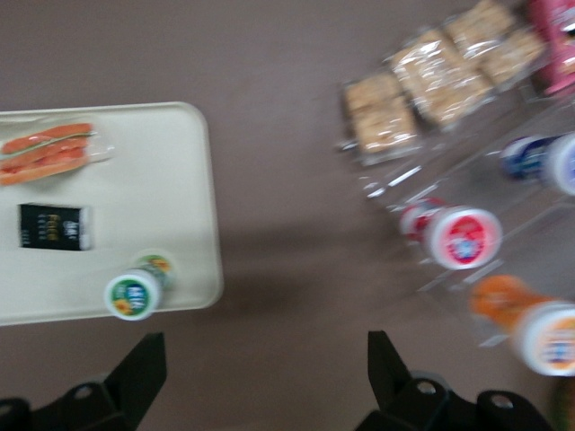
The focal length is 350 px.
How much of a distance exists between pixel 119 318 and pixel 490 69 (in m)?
0.562

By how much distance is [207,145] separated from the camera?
0.435m

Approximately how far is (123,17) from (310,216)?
330 millimetres

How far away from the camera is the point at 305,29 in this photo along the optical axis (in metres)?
0.420

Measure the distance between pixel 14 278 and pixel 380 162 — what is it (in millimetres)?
499

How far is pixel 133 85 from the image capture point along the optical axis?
1.370 ft

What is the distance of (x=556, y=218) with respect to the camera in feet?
1.592

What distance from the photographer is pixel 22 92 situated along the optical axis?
0.410 m

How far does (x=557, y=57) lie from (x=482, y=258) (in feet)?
0.869

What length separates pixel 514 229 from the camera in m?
0.484

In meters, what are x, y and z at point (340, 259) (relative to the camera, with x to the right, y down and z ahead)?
(0.066, 0.059, 0.475)

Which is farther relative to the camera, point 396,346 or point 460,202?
point 396,346

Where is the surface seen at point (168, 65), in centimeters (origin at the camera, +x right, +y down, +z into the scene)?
(-14.9, -18.3, 41.7)

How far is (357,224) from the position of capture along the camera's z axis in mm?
468

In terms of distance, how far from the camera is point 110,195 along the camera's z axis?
436 millimetres

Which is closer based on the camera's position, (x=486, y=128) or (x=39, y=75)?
(x=39, y=75)

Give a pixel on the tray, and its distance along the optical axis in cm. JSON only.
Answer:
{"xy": [172, 189], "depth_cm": 44.1}

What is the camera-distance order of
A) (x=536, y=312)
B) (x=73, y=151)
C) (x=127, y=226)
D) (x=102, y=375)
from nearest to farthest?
1. (x=536, y=312)
2. (x=73, y=151)
3. (x=127, y=226)
4. (x=102, y=375)
